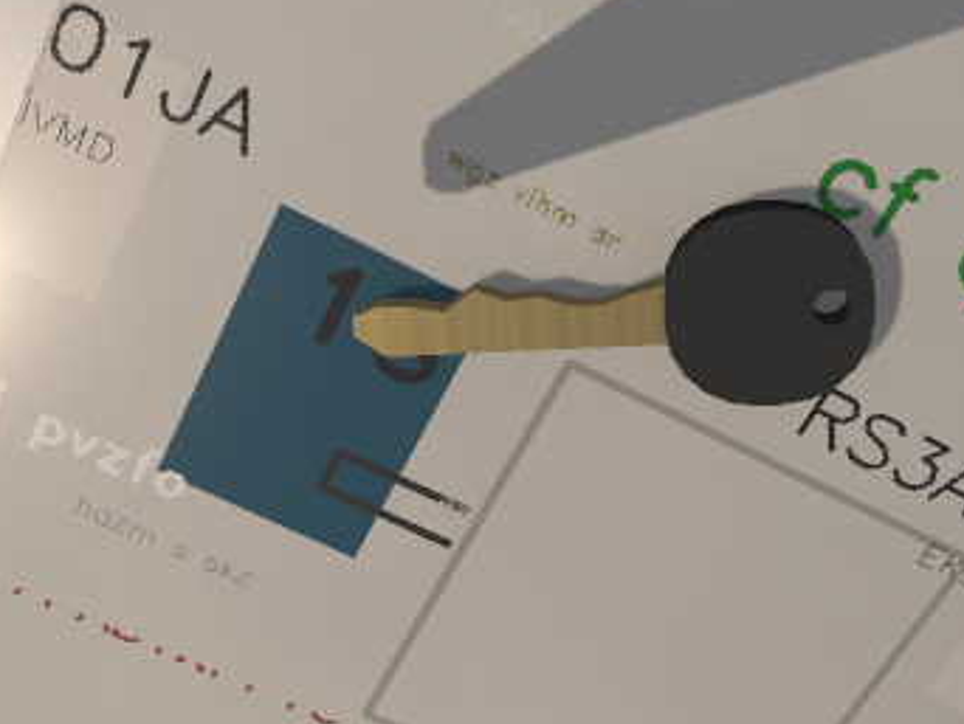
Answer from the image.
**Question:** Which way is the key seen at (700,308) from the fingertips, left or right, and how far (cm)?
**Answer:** right by 1.6 cm

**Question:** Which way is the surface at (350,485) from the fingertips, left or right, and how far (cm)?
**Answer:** left by 2.3 cm

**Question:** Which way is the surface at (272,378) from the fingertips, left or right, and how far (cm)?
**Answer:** left by 3.0 cm

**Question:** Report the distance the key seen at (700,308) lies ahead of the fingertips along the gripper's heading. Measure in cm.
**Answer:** 4.3 cm

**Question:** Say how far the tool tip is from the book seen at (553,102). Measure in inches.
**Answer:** 2.1 in

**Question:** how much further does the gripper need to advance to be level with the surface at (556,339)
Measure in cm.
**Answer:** 4.4 cm

